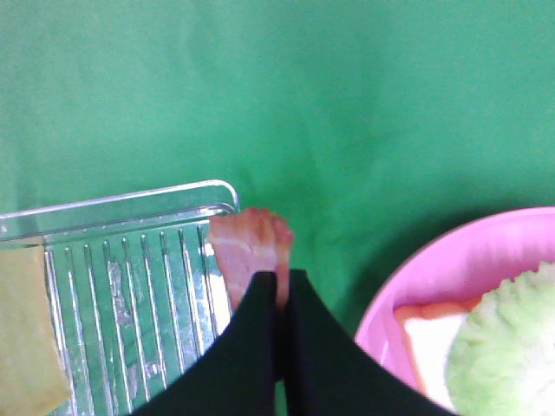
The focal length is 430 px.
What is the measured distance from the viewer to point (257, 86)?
0.820 ft

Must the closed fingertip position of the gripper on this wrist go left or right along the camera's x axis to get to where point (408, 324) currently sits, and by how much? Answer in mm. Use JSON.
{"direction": "right", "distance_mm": 69}

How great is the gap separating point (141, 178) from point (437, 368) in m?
0.190

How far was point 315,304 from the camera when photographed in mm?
96

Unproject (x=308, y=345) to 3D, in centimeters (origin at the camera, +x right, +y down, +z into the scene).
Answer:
(0.6, 2.9, 8.0)

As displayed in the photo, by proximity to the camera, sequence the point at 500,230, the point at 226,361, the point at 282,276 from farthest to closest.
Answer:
the point at 500,230 → the point at 282,276 → the point at 226,361

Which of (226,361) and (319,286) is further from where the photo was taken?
(319,286)

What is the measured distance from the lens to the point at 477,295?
0.240 metres

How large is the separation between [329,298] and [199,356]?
0.082 meters

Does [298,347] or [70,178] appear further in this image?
[70,178]

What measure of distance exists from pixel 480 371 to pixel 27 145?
27.6 centimetres

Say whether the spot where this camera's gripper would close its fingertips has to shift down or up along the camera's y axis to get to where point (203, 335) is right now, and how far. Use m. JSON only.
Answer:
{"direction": "down", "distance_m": 0.053}

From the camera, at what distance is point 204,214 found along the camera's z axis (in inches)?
9.78

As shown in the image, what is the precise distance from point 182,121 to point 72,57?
0.245 feet

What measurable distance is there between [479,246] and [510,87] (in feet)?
0.306

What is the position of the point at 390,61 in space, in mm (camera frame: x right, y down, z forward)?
(67, -74, 250)

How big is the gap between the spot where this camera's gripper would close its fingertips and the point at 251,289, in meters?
0.019

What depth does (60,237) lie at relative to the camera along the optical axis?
0.249 m

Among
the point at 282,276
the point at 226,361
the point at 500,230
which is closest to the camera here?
the point at 226,361

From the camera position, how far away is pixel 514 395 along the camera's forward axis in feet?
0.714

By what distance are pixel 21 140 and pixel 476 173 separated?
0.264 meters

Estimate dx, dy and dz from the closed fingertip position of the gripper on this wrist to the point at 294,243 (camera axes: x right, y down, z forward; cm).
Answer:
(1.1, 0.0, 12.6)

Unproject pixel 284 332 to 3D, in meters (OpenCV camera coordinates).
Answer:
(0.002, 0.033, 0.099)

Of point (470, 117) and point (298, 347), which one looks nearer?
point (298, 347)

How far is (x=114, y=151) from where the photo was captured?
0.822 ft

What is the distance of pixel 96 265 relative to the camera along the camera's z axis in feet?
0.818

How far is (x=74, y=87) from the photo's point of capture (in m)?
0.252
